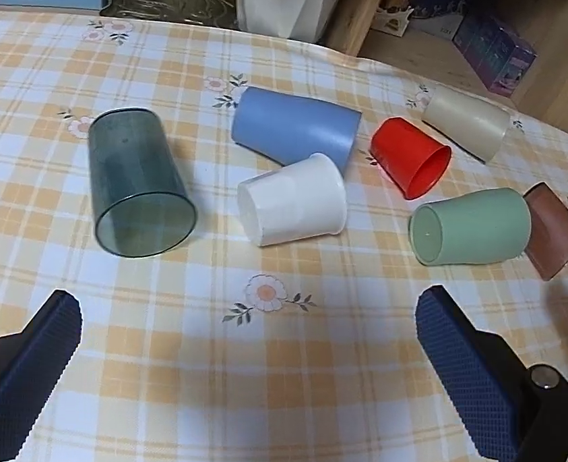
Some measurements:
Give the depth of the surface at (132, 264) relative to the camera. Roughly is fine.
about 283 mm
how much deeper in the frame is the surface at (355, 179) than the surface at (9, 228)
Roughly is fine.
about 142 mm
Looking at this photo, is the surface at (294, 422) or the surface at (238, 280) farther from where the picture was taken?
the surface at (238, 280)
What's the camera depth reading for the surface at (42, 188)? Roughly is fine.
about 290 mm
